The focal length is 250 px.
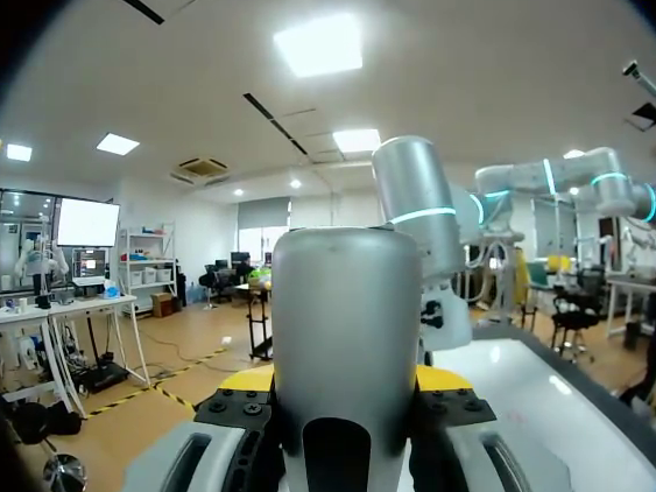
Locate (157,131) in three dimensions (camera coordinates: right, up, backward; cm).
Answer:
(-215.4, 145.9, -230.1)

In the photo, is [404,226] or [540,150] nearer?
[404,226]

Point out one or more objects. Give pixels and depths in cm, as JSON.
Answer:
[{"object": "upright grey inspection probe", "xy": [344, 359], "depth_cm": 6.8}]

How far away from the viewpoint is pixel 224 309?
4373 mm

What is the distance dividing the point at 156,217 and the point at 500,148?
6.168 meters

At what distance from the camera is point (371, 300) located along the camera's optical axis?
70 mm

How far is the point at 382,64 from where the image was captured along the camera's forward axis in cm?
168.7

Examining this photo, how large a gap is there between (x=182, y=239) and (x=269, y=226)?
6.616 ft

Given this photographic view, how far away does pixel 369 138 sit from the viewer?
3.178 metres

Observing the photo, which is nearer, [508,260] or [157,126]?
[508,260]

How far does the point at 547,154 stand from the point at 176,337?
242.07 inches

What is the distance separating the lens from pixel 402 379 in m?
0.071

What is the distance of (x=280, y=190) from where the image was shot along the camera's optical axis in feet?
17.041

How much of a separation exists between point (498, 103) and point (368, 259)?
2.993 metres

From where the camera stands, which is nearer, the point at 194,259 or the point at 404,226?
the point at 404,226

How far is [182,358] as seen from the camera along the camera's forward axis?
203.8cm

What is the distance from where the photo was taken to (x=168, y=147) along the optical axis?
280.6 cm

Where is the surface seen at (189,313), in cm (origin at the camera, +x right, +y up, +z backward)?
(-261.3, -119.3, -396.6)
